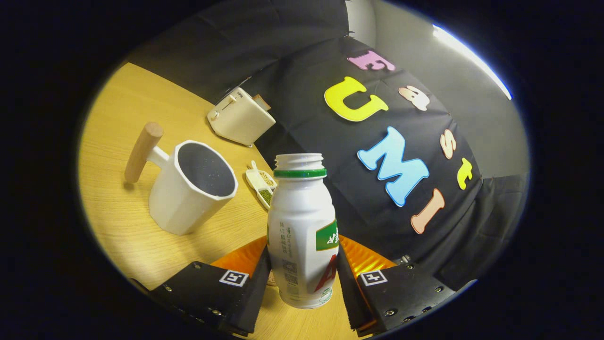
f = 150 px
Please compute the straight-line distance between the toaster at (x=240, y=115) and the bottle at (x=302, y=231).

~41 cm.

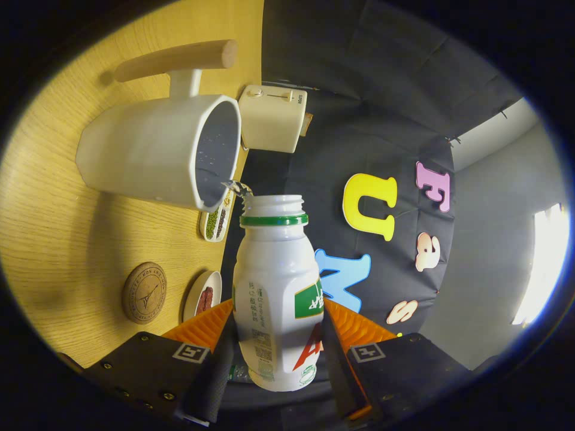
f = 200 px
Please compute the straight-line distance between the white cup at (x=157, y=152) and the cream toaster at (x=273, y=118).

~37 cm.

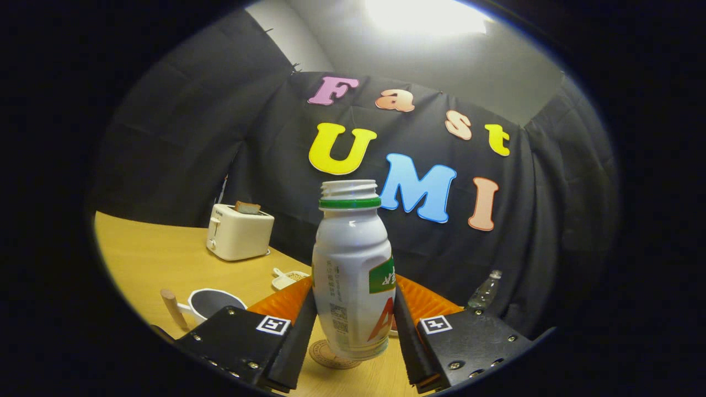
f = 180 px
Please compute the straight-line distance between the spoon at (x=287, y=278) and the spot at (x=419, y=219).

~50 cm.

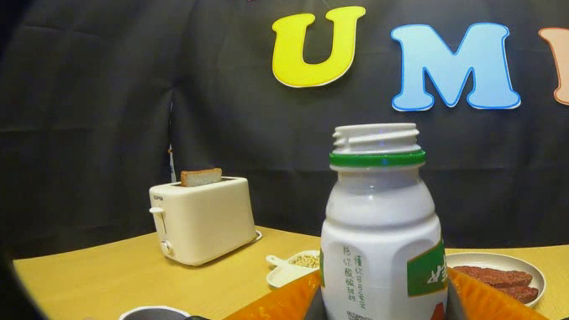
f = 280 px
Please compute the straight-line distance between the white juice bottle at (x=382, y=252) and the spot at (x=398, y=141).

~4 cm.

